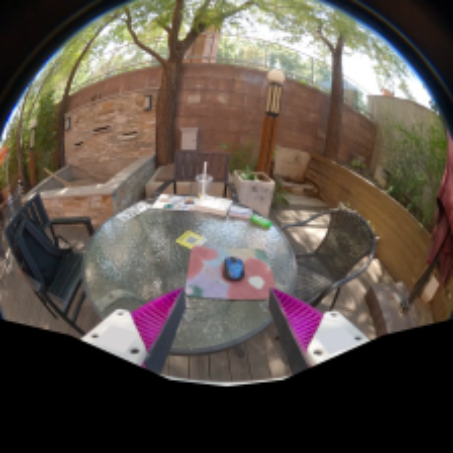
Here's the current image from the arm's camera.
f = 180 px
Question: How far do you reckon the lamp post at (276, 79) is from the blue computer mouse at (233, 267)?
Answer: 249.2 cm

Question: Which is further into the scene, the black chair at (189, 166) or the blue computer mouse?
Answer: the black chair

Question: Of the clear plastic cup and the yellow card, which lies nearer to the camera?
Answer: the yellow card

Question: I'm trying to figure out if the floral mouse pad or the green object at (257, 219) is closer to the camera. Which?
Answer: the floral mouse pad

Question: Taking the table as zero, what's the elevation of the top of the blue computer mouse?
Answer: 3.9 cm

